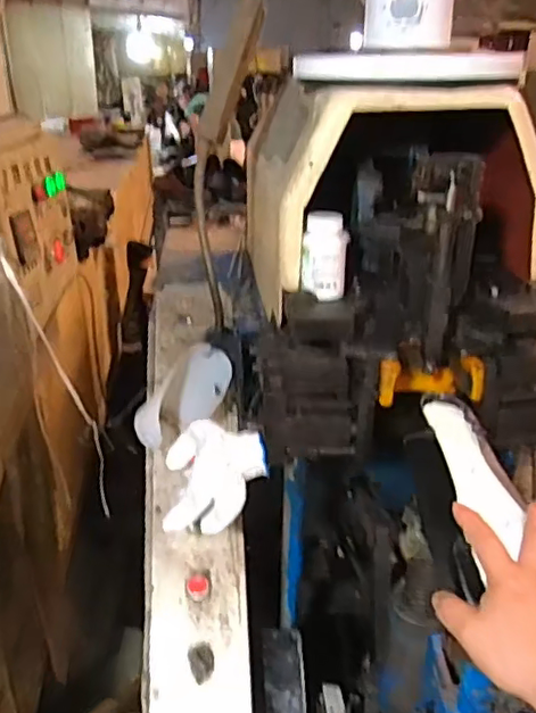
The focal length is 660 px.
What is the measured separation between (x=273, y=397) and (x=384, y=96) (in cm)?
33.9

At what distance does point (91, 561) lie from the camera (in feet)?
4.989

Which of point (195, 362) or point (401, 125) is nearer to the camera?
point (401, 125)

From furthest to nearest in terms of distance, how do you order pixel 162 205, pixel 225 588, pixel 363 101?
1. pixel 162 205
2. pixel 225 588
3. pixel 363 101

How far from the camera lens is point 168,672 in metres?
0.827

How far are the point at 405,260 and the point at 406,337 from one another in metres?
0.097

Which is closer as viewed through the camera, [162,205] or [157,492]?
[157,492]

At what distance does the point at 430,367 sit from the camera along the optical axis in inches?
28.06

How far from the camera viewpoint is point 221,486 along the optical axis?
756mm

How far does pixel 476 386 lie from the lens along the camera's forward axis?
716 mm

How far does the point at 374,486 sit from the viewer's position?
1076mm

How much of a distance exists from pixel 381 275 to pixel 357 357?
0.384 ft

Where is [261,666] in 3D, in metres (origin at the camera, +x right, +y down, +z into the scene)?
(-0.009, 0.409, 0.870)

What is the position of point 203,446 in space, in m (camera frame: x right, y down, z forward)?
(-0.075, 0.104, 0.758)

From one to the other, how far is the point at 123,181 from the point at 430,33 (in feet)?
6.783

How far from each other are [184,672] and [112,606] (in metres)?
0.704

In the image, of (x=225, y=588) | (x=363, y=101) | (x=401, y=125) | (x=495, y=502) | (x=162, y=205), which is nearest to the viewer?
(x=495, y=502)

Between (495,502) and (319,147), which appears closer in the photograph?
(495,502)

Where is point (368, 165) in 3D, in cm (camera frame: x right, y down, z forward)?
(12.5, -23.8, 81.4)

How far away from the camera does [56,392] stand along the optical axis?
3.412 feet

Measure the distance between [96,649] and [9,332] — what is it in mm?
802

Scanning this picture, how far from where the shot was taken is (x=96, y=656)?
131.5 centimetres

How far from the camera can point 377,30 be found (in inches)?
29.15
